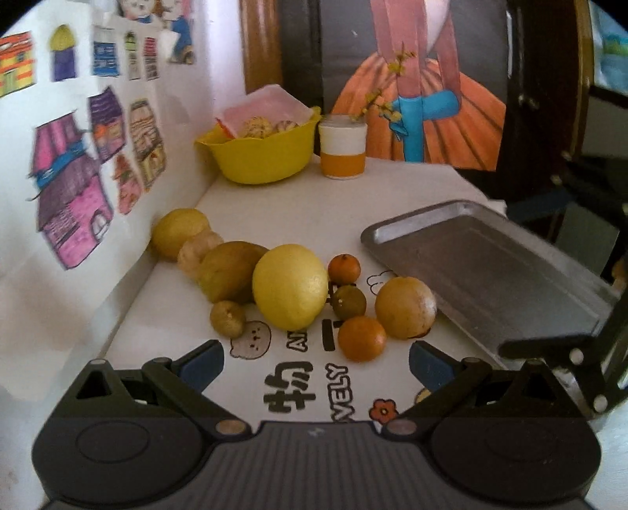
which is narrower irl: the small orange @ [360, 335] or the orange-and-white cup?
The small orange.

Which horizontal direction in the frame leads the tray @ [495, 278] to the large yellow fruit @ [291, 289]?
Left.

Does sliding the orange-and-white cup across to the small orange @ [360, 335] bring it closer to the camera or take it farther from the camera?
Closer.

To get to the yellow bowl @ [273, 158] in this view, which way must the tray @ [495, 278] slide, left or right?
Left.

